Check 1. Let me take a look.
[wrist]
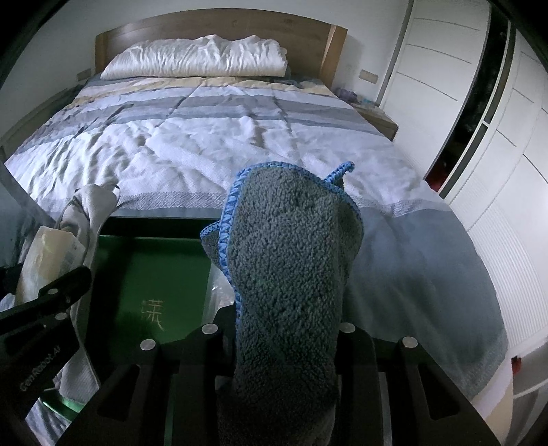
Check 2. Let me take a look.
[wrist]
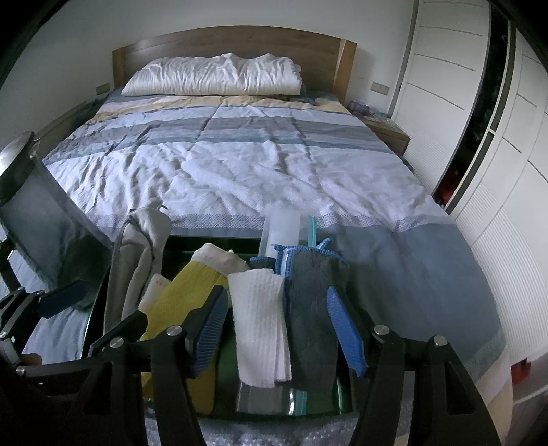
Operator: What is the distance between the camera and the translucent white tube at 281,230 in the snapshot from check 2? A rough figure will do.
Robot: 282 millimetres
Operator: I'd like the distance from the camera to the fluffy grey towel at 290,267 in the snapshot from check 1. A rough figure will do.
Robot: 71 millimetres
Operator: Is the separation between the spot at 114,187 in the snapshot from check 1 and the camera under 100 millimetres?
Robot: no
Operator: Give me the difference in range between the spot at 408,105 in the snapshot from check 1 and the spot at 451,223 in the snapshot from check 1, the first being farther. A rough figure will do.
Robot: 780 millimetres
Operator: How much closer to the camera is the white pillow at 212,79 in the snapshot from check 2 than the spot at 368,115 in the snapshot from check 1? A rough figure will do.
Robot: 341 millimetres
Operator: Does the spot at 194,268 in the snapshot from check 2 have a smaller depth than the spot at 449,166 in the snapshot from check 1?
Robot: yes
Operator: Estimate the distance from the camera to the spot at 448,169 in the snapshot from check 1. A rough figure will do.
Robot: 944 millimetres
